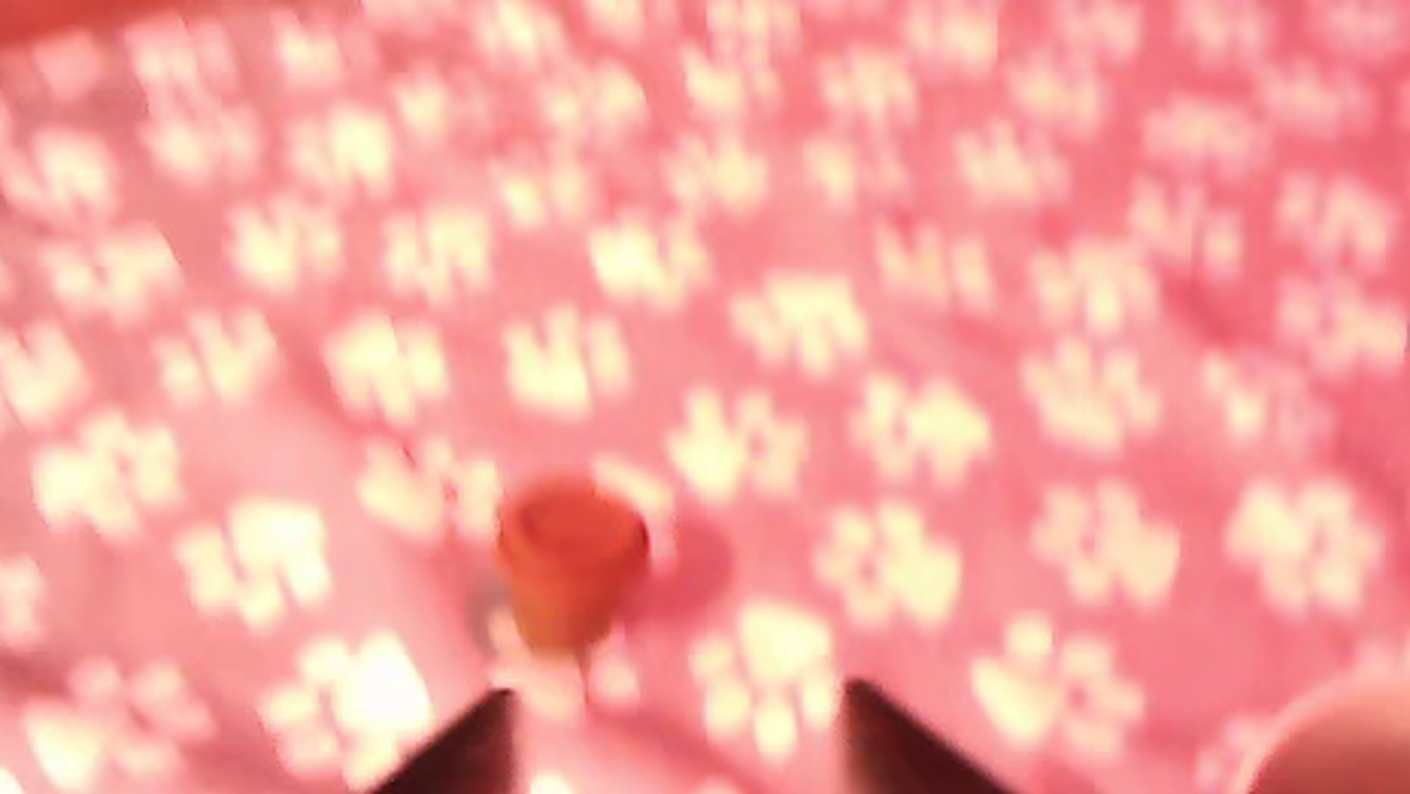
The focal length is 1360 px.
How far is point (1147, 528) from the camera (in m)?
0.304
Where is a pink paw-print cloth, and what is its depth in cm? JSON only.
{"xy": [1099, 292], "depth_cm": 35.4}
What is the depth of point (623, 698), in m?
0.274
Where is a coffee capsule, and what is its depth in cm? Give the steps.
Position in the image: (568, 556)
Opposite edges: (516, 625), (606, 489)
Span in pixels = sqrt((606 - 516)^2 + (625 - 489)^2) = 163 px
Actual span: about 3.3 cm
Depth = focal length * actual span / span in pixels = 1360 * 3.3 / 163 = 27.5 cm
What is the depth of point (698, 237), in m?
0.369
